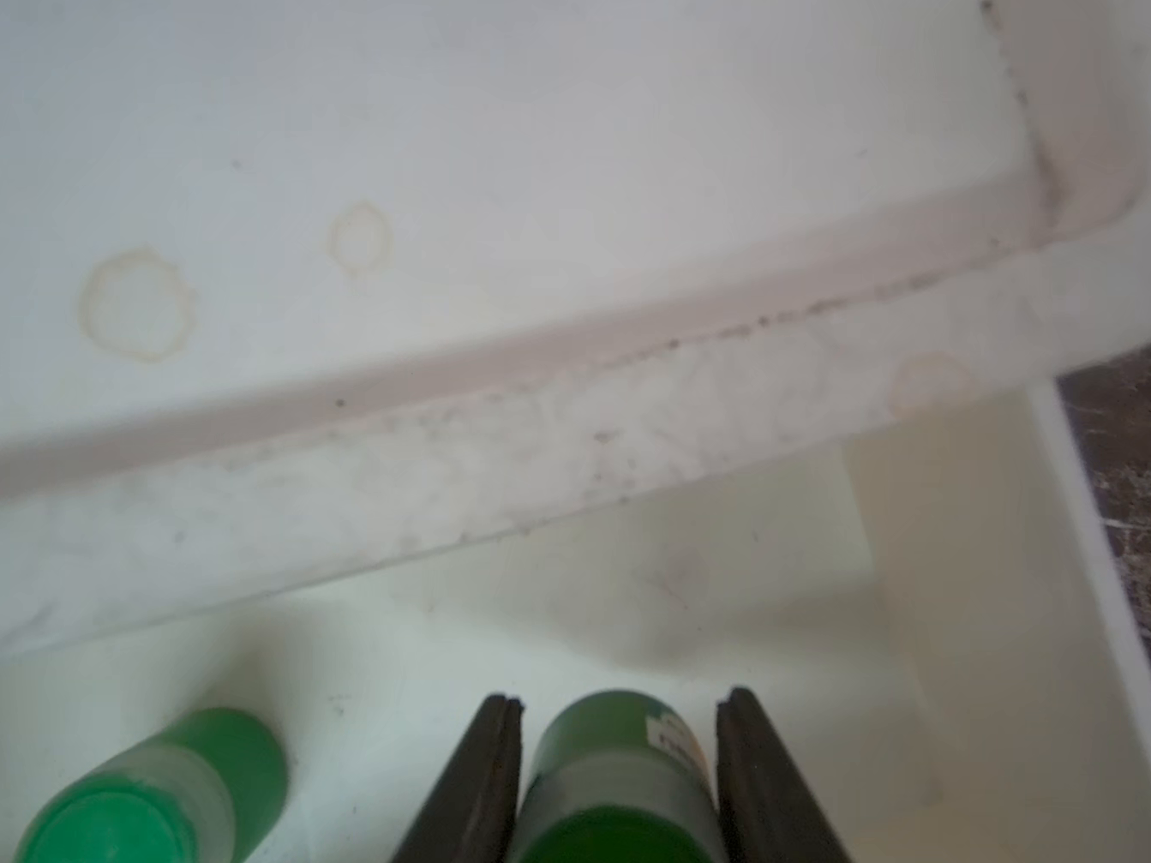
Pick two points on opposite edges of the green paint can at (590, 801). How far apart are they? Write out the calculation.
Physical size ≈ 2.4 cm
Edges: (524, 801), (712, 801)
Size in the image = 712 - 524 = 188 px
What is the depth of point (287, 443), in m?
0.066
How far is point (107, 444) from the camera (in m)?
0.071
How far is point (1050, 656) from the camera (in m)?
0.100
